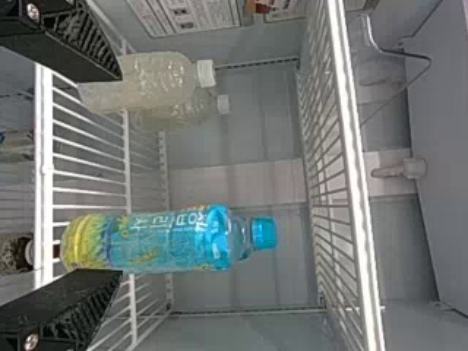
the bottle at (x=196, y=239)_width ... 5 cm
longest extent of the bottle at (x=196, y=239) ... 21 cm
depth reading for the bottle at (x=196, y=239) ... 29 cm
